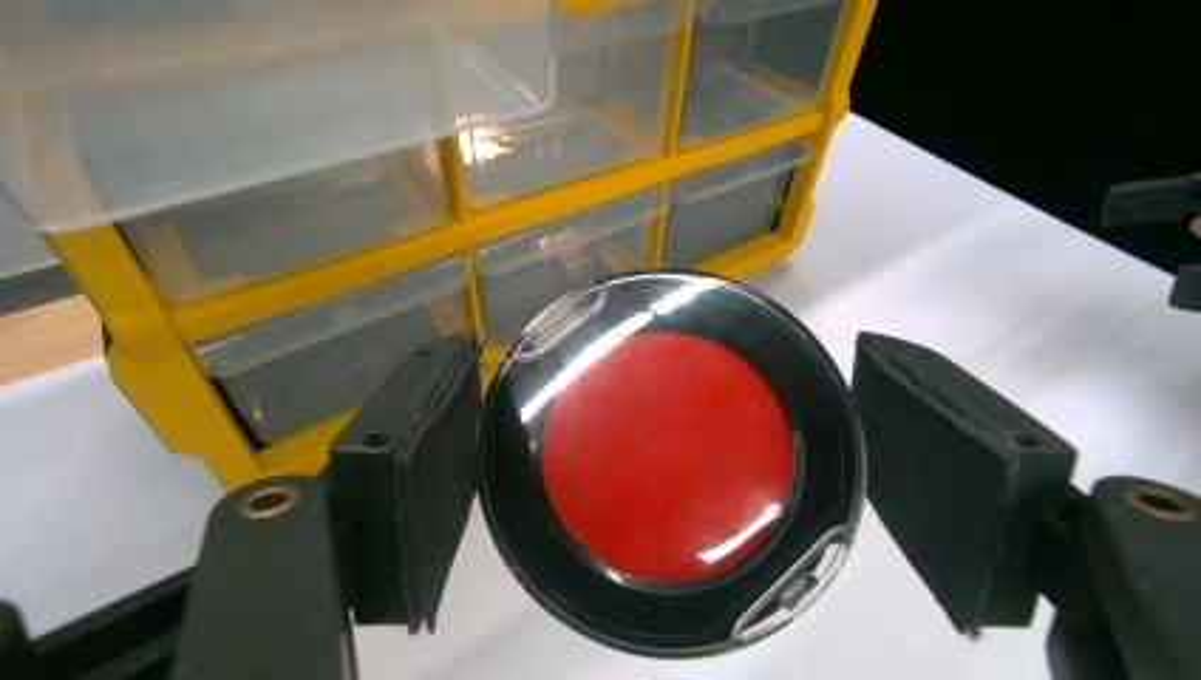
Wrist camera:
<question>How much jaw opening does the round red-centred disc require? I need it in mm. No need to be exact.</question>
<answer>33</answer>
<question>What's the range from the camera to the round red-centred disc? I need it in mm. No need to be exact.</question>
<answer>84</answer>
